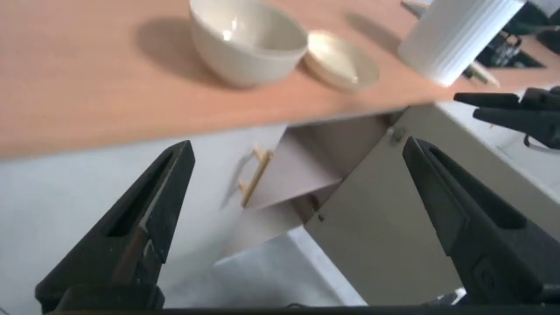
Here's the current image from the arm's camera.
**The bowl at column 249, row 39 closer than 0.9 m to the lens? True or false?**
True.

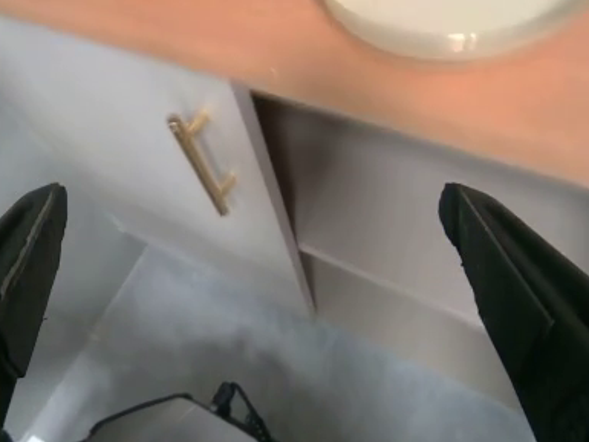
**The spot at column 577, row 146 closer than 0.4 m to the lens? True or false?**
True.

